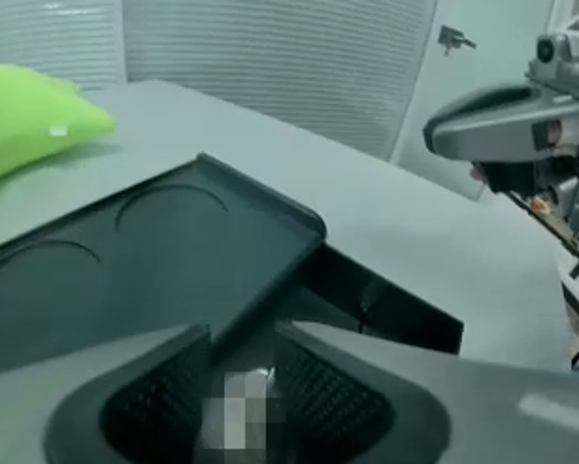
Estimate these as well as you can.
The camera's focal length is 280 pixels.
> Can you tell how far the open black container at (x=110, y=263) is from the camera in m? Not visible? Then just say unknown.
approximately 0.154m
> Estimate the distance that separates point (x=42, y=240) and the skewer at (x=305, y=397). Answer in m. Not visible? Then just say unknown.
unknown
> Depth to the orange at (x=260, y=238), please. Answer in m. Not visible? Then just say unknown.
unknown
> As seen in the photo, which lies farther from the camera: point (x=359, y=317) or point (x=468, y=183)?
point (x=468, y=183)
